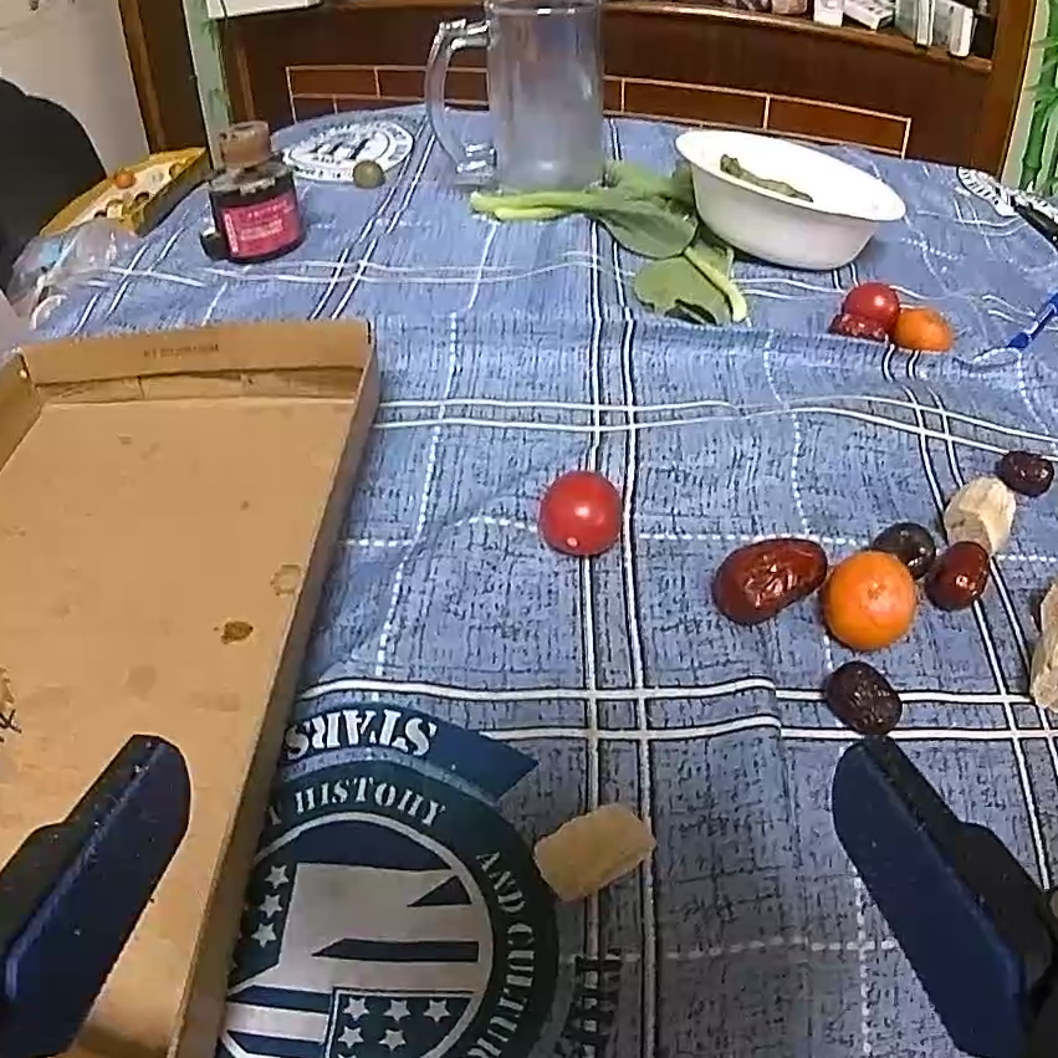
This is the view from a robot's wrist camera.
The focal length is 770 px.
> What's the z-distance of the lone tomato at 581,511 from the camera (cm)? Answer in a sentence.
Measured from the camera, the lone tomato at 581,511 is 26.7 centimetres away.
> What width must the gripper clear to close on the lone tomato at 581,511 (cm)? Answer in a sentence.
The estimated width of the lone tomato at 581,511 is 3.1 centimetres.
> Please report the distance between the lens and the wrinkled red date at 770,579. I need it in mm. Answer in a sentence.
Along the camera's viewing axis, the wrinkled red date at 770,579 is 241 millimetres out.
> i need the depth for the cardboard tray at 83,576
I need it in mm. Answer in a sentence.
The range from the camera to the cardboard tray at 83,576 is 272 millimetres.
